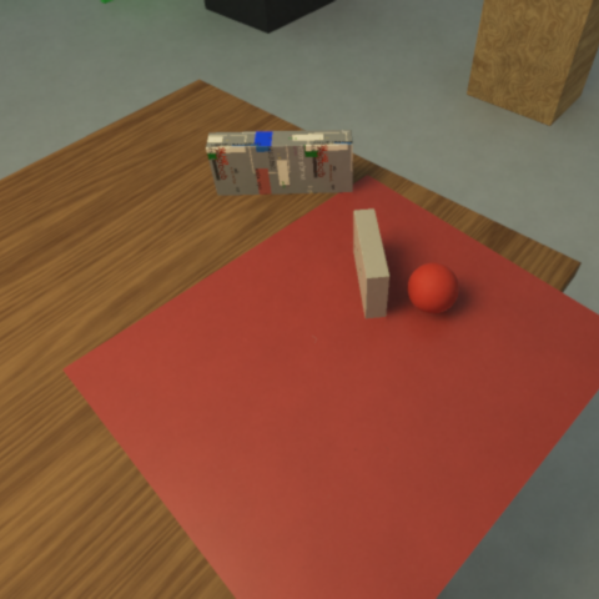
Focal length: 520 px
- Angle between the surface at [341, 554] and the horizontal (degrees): 0
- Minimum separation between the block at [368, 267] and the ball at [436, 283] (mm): 26
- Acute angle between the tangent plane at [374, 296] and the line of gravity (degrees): 0
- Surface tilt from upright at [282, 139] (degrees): 89
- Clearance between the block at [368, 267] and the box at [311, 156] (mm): 117
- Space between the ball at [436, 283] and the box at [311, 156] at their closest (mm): 192
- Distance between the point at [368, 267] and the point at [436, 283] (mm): 74
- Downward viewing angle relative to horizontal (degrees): 50
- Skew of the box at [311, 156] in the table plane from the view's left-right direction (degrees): 1
